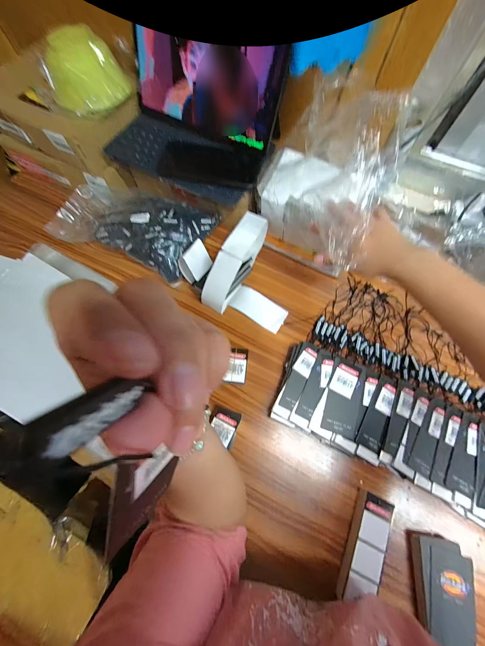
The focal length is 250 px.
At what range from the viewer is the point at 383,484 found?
35.1 centimetres

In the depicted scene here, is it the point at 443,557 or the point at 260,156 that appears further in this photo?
the point at 260,156

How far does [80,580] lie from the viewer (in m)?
0.309

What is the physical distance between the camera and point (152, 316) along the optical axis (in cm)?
7.4

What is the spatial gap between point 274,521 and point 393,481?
0.177m

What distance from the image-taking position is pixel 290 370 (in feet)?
1.269

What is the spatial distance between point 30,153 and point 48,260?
258 millimetres

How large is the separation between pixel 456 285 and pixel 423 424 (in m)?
0.222

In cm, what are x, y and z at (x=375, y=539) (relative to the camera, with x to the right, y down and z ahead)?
(16.7, 27.1, 31.0)

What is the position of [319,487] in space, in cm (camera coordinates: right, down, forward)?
(10.9, 23.1, 34.8)

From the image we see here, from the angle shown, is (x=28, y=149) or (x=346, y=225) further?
(x=28, y=149)

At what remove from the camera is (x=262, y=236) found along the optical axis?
457 mm

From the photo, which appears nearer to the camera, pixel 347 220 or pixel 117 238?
pixel 347 220

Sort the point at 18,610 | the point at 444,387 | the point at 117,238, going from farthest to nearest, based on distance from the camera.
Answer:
the point at 117,238 > the point at 444,387 > the point at 18,610

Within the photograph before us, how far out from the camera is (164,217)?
44.2cm

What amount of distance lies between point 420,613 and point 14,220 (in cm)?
93.0

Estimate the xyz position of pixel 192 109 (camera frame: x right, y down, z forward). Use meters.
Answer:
(-0.088, -0.375, 0.436)

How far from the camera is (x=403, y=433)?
0.357 metres

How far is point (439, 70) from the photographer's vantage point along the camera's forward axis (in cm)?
33.7

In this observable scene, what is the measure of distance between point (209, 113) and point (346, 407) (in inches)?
21.16

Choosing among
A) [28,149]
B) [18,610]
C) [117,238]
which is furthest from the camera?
[28,149]

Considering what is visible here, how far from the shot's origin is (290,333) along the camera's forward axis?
1.432ft

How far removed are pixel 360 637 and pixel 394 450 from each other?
0.218 meters
